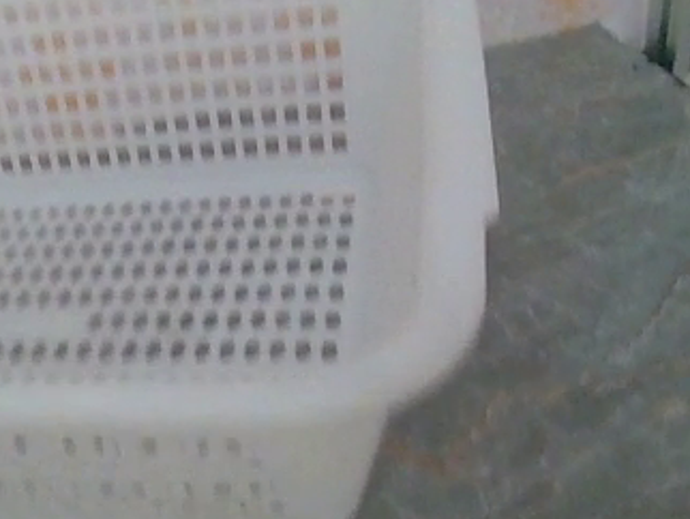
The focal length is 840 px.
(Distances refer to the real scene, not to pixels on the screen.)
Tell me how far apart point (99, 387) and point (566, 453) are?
16.2cm

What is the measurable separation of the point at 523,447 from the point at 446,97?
0.11 m

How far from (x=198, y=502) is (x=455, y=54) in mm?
148

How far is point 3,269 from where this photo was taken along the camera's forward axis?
1.185 ft

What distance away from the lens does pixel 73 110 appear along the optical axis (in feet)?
1.28

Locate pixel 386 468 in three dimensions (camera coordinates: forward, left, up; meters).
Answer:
(0.267, -0.013, -0.067)

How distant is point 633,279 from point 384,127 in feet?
0.38

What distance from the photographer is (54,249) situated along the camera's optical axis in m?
0.37

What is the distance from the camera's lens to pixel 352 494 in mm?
226

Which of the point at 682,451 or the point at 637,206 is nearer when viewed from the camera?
the point at 682,451

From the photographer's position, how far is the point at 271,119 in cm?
38.8

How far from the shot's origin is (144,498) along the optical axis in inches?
8.30

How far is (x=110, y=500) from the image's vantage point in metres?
0.21

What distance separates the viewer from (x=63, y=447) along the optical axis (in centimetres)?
18.2

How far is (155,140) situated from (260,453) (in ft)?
0.79

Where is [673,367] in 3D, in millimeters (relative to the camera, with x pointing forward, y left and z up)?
(290, -109, -36)

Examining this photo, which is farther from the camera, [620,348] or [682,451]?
[620,348]

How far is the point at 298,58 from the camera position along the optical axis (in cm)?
37.1

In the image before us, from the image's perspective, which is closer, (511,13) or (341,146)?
(341,146)

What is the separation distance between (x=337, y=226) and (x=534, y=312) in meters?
0.09

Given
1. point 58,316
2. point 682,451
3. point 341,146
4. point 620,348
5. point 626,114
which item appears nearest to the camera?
point 682,451

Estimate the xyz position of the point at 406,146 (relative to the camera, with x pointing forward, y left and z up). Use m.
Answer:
(0.310, -0.021, 0.041)

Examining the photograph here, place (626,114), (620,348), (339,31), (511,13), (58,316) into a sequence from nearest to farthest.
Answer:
(620,348) → (58,316) → (339,31) → (626,114) → (511,13)
